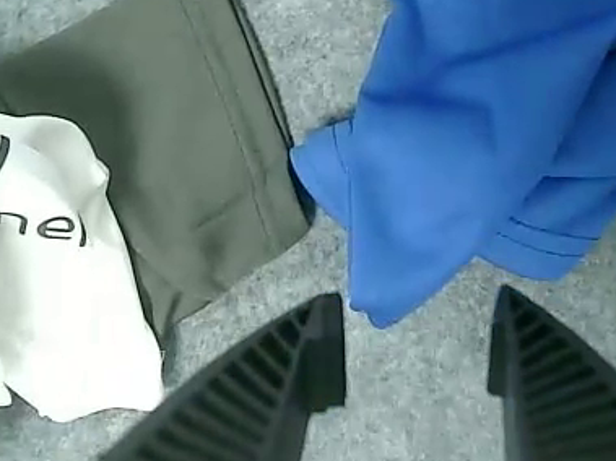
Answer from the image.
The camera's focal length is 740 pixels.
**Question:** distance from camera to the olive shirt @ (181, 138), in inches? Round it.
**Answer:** 10in

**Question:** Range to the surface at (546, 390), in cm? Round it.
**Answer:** 10cm

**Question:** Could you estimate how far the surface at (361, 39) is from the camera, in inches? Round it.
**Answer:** 9in

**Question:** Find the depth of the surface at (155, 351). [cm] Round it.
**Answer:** 26cm

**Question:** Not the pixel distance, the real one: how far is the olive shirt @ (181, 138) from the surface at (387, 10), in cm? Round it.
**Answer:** 8cm

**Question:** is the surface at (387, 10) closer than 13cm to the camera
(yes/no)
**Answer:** no

